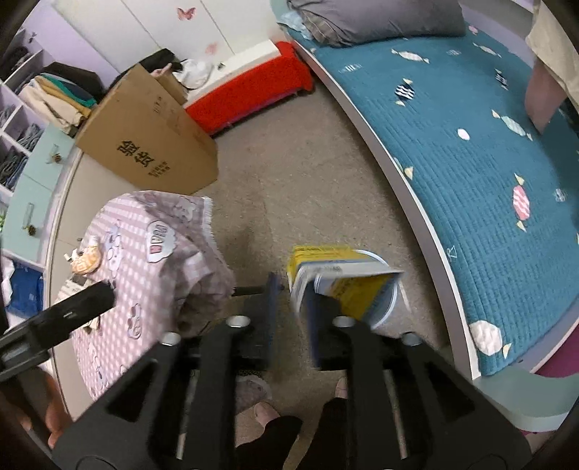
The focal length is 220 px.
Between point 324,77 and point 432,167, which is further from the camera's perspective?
point 324,77

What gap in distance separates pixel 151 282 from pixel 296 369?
30.04 inches

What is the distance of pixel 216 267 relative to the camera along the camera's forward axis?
0.403 metres

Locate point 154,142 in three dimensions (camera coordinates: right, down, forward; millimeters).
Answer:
(-694, -409, 929)

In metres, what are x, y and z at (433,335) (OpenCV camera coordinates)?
(0.546, 0.434, 0.647)

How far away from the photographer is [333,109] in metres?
1.201

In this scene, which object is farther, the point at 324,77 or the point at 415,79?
the point at 324,77

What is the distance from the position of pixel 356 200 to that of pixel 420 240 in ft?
1.487

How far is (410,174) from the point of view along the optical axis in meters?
0.489

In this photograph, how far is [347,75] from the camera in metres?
0.687

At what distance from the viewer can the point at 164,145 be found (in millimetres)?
980

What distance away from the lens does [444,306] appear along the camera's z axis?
445mm

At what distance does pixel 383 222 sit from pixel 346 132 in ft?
1.782

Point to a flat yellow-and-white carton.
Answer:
[339, 277]

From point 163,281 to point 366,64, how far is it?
3.095ft

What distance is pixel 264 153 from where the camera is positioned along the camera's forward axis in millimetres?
1253

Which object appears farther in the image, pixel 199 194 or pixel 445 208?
pixel 199 194

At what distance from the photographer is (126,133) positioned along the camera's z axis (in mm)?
795
